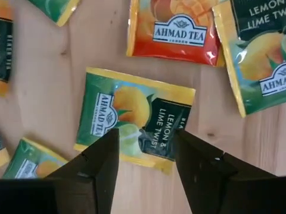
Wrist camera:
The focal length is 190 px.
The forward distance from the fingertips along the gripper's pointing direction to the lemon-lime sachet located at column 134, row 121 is 3.2 cm.
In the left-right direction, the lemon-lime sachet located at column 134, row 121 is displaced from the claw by 0.9 cm left.
